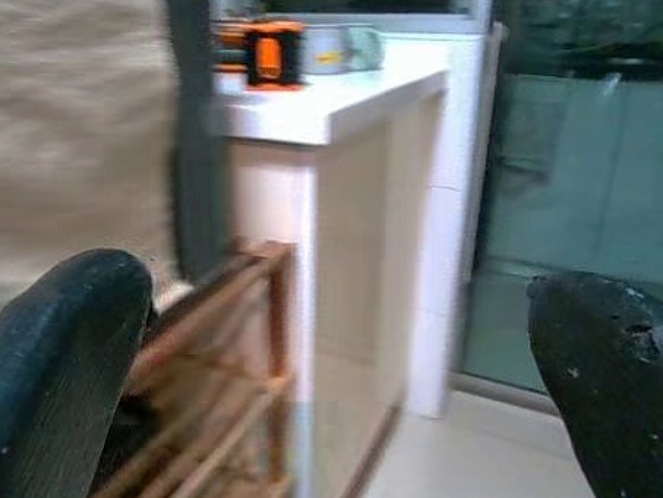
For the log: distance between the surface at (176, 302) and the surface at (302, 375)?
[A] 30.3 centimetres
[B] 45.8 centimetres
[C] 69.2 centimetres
[A] 30.3 centimetres
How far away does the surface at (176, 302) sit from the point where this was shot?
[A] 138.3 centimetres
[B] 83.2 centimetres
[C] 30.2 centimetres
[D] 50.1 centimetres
[D] 50.1 centimetres
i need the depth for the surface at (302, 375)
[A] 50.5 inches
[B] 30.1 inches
[B] 30.1 inches
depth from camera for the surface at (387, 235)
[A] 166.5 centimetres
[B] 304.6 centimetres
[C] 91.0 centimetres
[C] 91.0 centimetres
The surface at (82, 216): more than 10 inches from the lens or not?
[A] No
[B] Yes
[B] Yes
